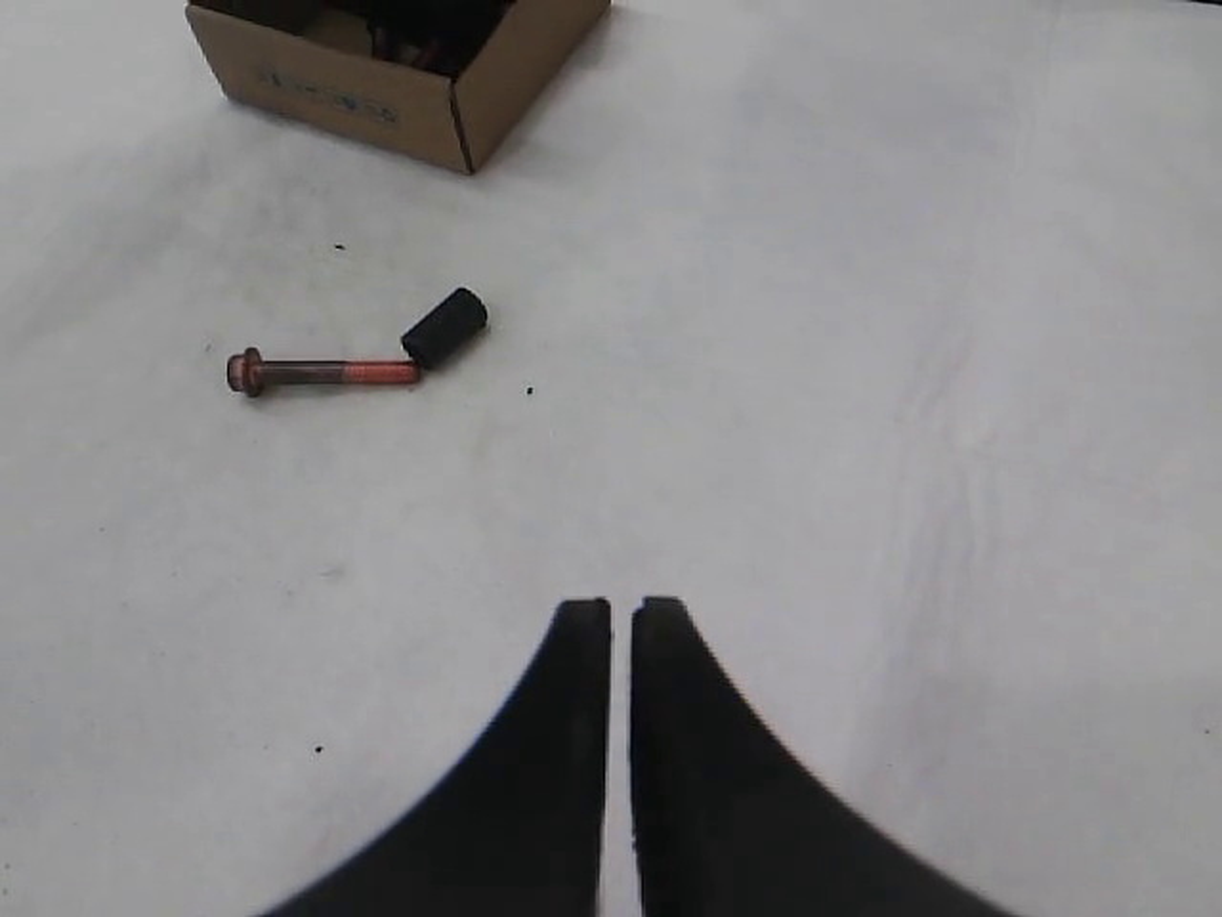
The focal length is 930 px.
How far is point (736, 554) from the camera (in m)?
0.330
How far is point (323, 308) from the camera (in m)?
0.400
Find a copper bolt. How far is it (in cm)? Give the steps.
Location: (252, 373)
Edges: (228, 372), (421, 372)
Size in pixels = 421 - 228 = 193 px
Real size: about 7.4 cm
Distance from the camera = focal length * real size / size in pixels = 930 * 7.4 / 193 = 35.7 cm
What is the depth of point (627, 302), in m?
0.393
